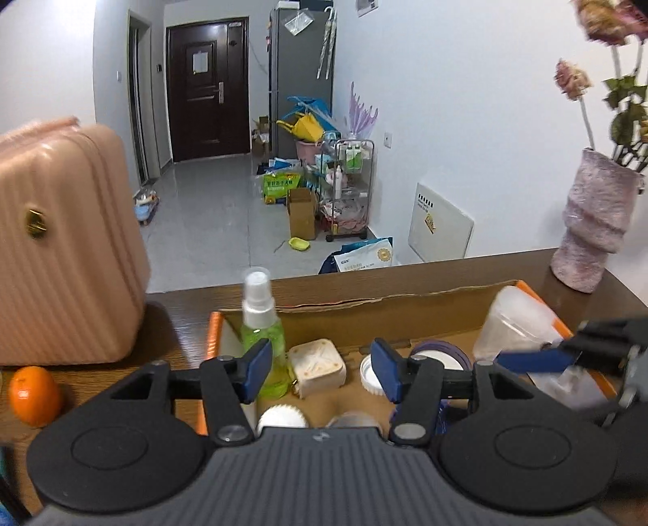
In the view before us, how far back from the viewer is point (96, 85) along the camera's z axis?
4.913 feet

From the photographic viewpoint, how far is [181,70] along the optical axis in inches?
126.01

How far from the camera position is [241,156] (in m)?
4.012

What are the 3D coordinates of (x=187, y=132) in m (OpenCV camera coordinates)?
(-1.941, -1.987, 3.724)

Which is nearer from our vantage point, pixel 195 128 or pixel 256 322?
pixel 256 322

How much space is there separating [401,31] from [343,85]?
3.272 feet

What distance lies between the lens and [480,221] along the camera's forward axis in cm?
97.1

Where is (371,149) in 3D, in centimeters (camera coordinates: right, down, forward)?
(30.2, -75.2, 175.4)

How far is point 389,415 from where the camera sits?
241 millimetres

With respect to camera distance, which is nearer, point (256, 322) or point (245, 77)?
point (256, 322)

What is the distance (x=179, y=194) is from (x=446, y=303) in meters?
3.113

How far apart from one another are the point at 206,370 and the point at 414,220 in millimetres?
1412

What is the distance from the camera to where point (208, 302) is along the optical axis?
36.1cm

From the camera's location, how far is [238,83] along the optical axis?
354.9 centimetres

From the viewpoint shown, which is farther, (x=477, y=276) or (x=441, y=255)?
(x=441, y=255)

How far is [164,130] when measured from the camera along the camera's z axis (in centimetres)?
347.6

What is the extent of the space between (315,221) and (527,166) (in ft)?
5.203

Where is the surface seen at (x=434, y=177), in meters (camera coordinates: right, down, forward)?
(0.489, -0.404, 1.213)

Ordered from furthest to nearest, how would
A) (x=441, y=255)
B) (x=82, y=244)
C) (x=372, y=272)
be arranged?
(x=441, y=255) → (x=372, y=272) → (x=82, y=244)

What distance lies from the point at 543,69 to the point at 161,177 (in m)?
3.909

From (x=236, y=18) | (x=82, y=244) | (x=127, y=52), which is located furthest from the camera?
(x=236, y=18)

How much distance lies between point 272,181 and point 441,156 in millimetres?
1635

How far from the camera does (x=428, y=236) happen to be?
1.291 meters
